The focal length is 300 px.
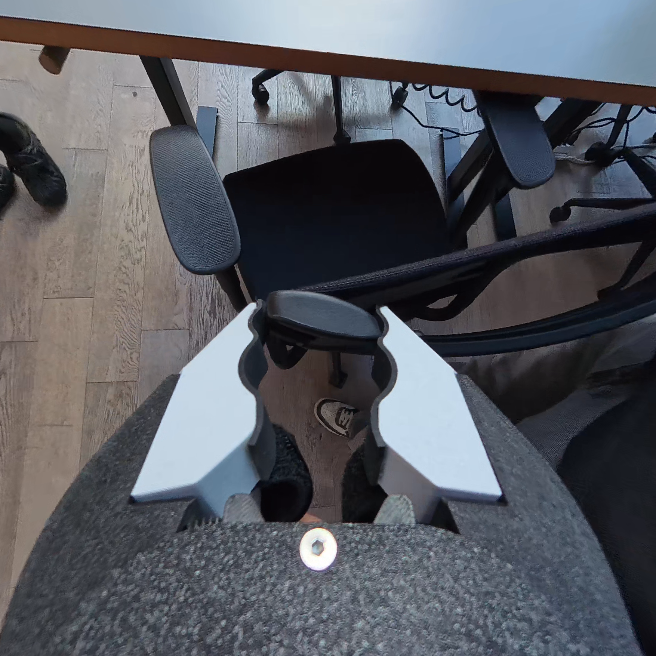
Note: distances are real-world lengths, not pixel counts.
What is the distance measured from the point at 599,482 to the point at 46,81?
199.1 cm

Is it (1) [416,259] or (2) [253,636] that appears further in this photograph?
(1) [416,259]

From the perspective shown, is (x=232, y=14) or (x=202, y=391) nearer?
(x=202, y=391)

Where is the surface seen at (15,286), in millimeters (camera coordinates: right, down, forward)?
(-1093, -144, 1041)

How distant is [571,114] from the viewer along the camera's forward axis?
973mm

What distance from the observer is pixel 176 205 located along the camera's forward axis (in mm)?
458

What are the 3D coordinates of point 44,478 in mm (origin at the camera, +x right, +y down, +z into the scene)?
(-903, 481, 924)

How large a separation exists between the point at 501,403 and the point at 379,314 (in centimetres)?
48.2

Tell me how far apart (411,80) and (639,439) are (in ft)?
1.80

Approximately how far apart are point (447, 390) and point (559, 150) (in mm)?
1860

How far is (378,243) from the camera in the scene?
71.4cm

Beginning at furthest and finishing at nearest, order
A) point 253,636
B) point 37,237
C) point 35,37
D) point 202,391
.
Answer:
point 37,237
point 35,37
point 202,391
point 253,636

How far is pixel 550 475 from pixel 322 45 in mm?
591

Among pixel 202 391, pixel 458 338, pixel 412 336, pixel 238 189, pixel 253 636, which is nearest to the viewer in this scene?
pixel 253 636

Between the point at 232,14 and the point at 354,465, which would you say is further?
the point at 232,14

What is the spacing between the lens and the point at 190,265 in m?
0.45

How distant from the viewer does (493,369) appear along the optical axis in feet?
1.73

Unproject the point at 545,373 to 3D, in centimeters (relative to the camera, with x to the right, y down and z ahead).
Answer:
(30.5, 6.5, 42.7)

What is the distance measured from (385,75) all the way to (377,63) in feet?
0.07

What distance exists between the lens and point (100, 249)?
1103 mm

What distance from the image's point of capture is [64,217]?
111.4cm

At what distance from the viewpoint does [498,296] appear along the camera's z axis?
1.24m

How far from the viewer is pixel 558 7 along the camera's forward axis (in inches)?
20.59
